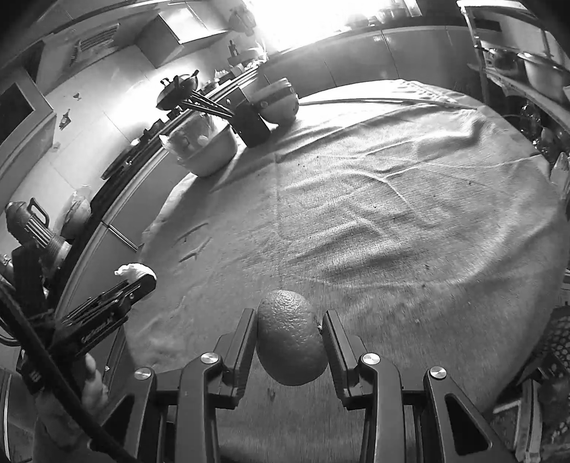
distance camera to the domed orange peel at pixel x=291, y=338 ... 98 mm.
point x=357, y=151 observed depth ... 333 mm.
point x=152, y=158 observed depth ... 699 mm.
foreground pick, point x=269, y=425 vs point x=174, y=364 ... Point x=269, y=425.
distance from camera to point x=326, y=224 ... 265 mm.
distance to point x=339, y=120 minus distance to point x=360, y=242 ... 213 mm.
